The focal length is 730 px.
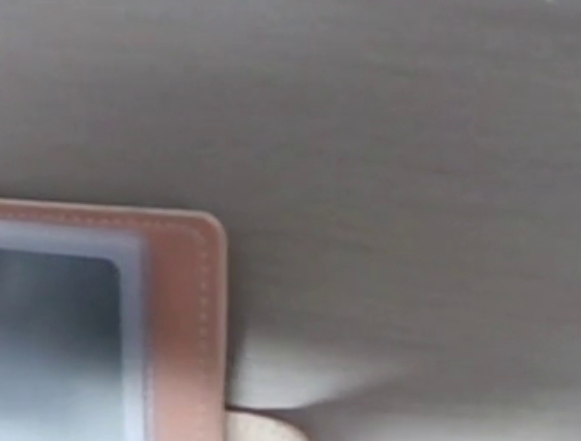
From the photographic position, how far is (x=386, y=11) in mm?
123

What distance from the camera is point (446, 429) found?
13.4 centimetres

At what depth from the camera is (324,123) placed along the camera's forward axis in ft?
0.423

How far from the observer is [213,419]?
0.140 meters

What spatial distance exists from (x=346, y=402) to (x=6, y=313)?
0.229 feet

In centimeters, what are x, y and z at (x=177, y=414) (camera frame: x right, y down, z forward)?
(-2.2, 3.8, 14.0)

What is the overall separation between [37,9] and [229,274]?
2.57 inches

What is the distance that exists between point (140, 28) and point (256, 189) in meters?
0.037

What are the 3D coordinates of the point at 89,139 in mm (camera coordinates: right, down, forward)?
(-39, -16, 139)

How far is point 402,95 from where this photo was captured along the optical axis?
125 millimetres

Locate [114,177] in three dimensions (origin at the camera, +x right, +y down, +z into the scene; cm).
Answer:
(-3.4, -0.8, 13.9)

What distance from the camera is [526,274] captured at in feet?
0.413

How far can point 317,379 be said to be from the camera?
0.137 m

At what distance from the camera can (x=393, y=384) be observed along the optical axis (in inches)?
5.29

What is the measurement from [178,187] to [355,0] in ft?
0.156

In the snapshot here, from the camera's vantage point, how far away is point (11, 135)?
0.142 meters

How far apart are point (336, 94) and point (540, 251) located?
0.152ft

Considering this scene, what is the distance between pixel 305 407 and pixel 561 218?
0.060 m
